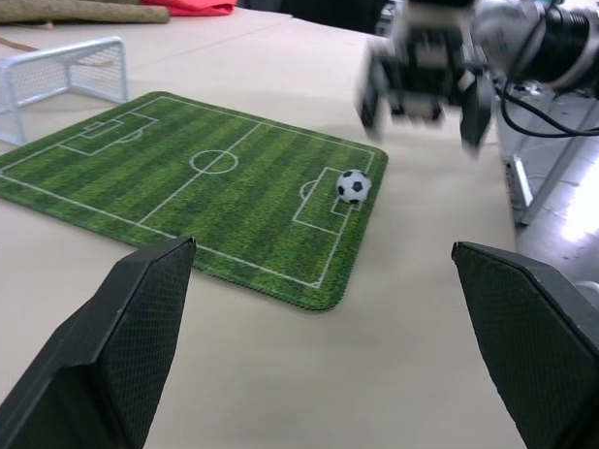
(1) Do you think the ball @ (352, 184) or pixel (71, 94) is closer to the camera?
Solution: ball @ (352, 184)
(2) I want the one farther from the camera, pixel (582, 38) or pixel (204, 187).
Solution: pixel (582, 38)
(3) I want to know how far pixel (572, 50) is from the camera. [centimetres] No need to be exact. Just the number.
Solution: 31
